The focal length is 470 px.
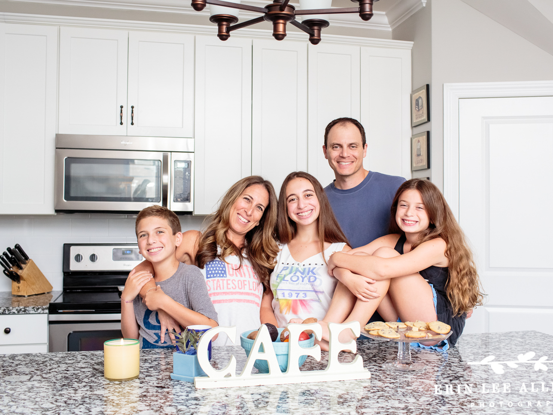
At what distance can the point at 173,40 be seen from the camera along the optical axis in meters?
2.89

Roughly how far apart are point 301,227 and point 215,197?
1.19 m

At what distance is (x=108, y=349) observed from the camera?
1.03 metres

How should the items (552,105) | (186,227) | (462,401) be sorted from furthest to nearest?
(186,227) → (552,105) → (462,401)

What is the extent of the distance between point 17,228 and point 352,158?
2.28m

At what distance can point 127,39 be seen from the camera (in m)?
2.86

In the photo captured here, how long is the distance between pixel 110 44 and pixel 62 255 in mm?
1379

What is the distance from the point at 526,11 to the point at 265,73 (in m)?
1.57

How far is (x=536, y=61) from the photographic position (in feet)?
9.00

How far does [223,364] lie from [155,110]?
6.85 feet

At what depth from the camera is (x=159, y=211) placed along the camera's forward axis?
1.65 metres

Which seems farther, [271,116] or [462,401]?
[271,116]

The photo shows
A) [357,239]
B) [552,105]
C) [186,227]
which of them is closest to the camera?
[357,239]

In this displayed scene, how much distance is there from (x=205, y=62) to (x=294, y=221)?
1513 mm

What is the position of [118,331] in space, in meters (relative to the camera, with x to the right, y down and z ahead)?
(-0.86, 0.68, 2.58)

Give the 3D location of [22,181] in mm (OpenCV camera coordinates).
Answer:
(-1494, -155, 2783)

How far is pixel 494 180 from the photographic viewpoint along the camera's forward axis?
2798mm

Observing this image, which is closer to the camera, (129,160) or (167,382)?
(167,382)

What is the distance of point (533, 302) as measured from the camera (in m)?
2.72

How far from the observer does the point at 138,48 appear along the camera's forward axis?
2862mm

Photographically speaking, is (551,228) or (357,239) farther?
(551,228)

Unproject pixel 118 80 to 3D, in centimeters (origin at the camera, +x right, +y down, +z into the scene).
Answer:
(-96, -77, 285)

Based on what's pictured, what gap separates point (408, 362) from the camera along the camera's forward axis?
3.71 ft
